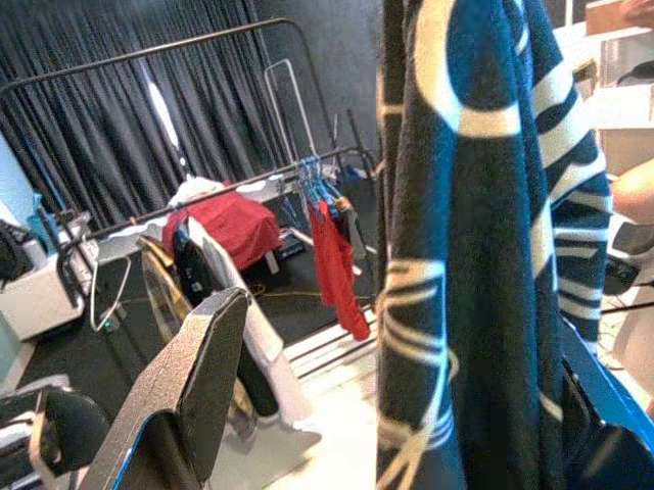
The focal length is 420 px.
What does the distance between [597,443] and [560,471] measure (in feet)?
0.040

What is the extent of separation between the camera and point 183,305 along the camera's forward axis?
1.046m

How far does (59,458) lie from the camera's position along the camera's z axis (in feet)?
2.603

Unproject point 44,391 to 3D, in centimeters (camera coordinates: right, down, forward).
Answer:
(-57.2, 29.6, 82.1)

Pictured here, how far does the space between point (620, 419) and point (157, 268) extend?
1.105 metres

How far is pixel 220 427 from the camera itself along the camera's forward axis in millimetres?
91

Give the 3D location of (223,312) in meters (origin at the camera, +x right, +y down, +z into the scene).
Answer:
(-0.023, 0.015, 0.090)

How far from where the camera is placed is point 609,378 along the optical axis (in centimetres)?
8.0

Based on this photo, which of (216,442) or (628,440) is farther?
(216,442)

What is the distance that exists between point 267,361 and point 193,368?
41.25 inches

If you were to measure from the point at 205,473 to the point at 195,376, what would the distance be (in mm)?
46

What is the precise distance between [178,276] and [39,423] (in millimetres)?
420

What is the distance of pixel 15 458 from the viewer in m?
0.739

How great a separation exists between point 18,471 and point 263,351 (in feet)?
1.713

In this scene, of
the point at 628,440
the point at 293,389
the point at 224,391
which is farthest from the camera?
the point at 293,389

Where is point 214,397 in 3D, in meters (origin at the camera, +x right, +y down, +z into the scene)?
(-0.023, 0.030, 0.081)

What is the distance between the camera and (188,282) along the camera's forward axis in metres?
1.065

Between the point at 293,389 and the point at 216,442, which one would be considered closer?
the point at 216,442

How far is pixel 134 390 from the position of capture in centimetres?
7.7

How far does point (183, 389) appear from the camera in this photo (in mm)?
72

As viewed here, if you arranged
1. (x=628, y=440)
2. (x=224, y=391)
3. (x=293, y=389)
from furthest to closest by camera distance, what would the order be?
(x=293, y=389)
(x=224, y=391)
(x=628, y=440)

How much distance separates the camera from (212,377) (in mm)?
80

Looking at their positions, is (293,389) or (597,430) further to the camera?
(293,389)
